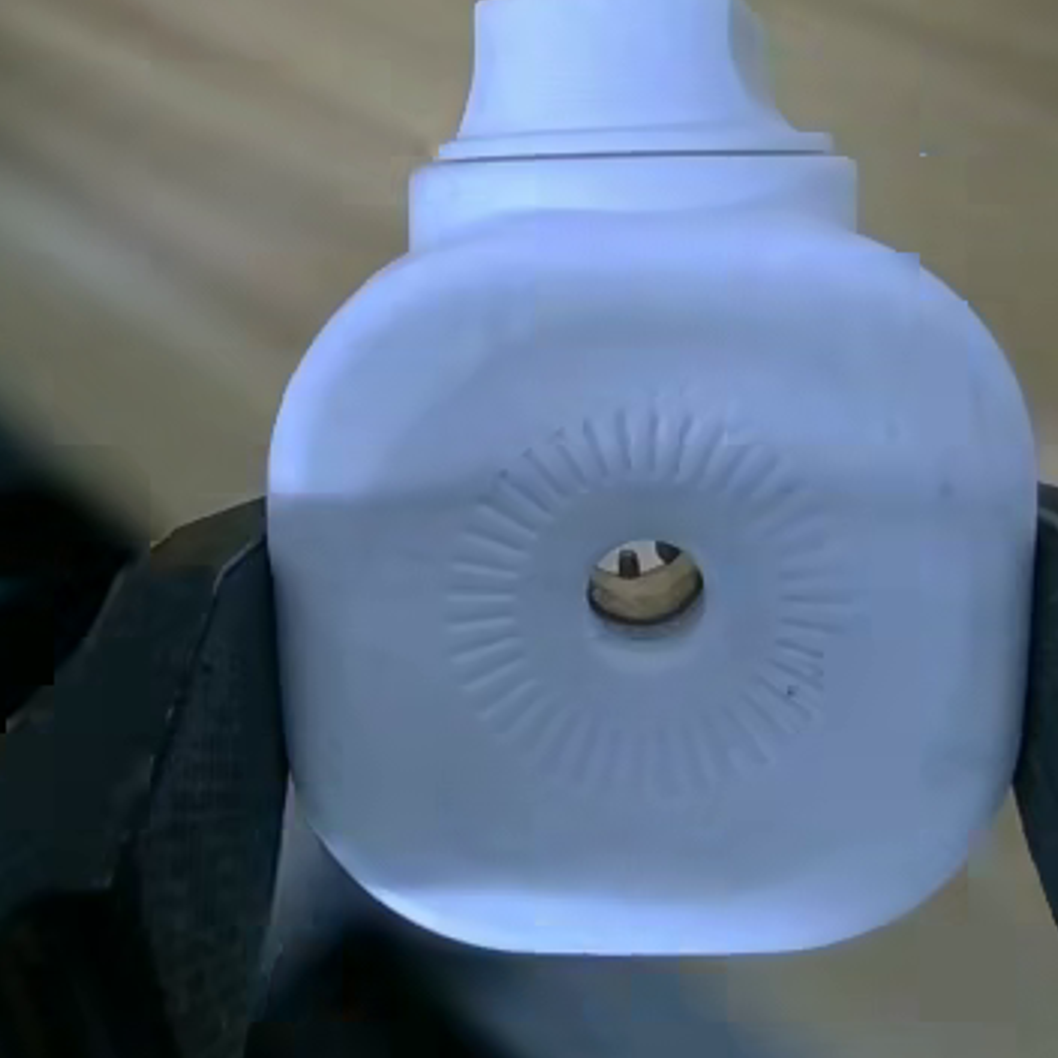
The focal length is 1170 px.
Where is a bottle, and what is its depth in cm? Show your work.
Location: (650, 473)
Edges: (299, 368), (1008, 368)
Span in pixels = 1008 - 299 = 709 px
Actual span ~ 5.1 cm
Distance from the camera = focal length * actual span / span in pixels = 1170 * 5.1 / 709 = 8.4 cm
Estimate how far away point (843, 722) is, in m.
0.09
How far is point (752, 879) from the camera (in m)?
0.09
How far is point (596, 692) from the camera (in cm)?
8.7
